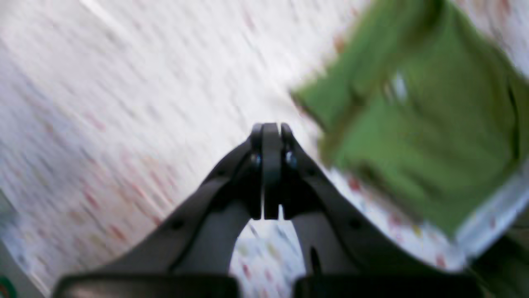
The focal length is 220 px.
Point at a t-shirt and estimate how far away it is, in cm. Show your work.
Location: (430, 136)
Edges: (343, 43), (502, 184)
Size in the image = sqrt((502 - 343)^2 + (184 - 43)^2) = 213 px
Physical size ≈ 20.4 cm
Distance = focal length * physical size / size in the image = 220 * 20.4 / 213 = 21.1 cm
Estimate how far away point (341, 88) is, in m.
0.232
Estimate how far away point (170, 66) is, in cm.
26.8
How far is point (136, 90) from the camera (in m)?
0.278
